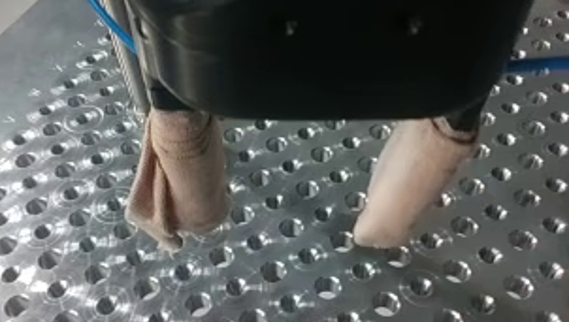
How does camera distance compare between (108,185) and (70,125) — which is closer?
(108,185)

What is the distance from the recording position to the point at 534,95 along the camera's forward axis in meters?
0.26

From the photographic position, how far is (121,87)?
10.85 inches

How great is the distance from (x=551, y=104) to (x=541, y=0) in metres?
0.08

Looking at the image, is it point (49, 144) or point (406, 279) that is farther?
point (49, 144)

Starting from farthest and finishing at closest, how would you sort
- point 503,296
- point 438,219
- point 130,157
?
point 130,157
point 438,219
point 503,296

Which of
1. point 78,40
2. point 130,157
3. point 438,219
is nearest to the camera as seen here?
point 438,219

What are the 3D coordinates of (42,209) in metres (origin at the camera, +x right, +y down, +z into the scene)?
(-0.097, 0.020, 0.226)

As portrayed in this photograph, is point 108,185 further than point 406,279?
Yes

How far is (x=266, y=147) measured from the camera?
0.800ft

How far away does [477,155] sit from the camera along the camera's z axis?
239 millimetres

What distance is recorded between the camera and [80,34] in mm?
307

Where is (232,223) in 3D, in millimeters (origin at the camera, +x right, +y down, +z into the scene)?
(-20, 24, 218)

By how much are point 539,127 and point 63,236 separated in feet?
0.65

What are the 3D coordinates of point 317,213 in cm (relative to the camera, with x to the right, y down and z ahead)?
(1.3, 2.0, 21.9)

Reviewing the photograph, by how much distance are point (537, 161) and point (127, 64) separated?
170 millimetres

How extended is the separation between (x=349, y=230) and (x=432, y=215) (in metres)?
0.03

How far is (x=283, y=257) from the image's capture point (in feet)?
0.68

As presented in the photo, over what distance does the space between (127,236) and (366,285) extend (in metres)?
0.09

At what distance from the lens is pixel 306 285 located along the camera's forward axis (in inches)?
7.77

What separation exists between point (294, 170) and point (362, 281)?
5.7cm

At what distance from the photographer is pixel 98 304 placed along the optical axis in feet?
0.64

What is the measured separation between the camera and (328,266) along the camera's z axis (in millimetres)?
203
